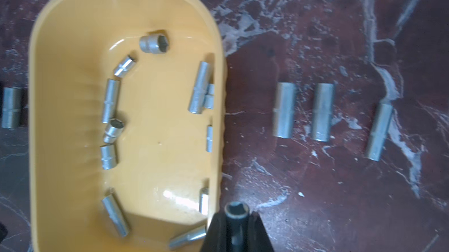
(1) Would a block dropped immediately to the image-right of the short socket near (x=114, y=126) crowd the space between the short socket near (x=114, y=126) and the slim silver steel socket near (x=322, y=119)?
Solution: yes
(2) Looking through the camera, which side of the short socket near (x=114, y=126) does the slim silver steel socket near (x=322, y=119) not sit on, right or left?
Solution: left
